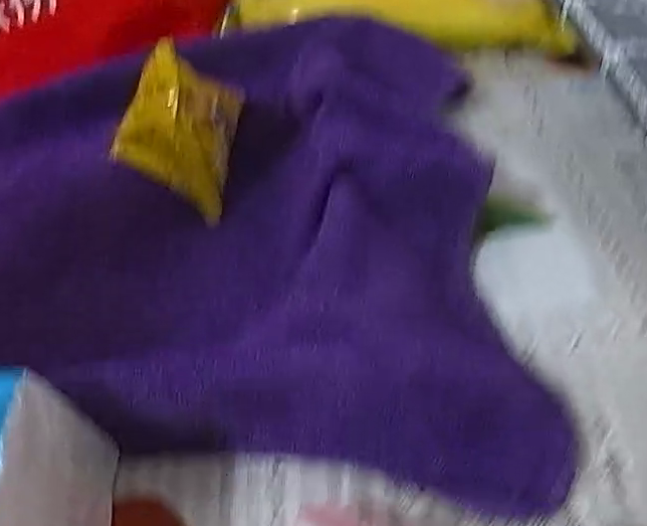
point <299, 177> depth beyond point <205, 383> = 6.2 cm
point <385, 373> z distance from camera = 14.4 cm
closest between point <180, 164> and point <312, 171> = point <312, 171>
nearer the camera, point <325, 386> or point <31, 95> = point <325, 386>
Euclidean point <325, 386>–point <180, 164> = 13.1 cm
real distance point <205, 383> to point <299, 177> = 8.8 cm
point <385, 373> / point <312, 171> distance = 8.4 cm
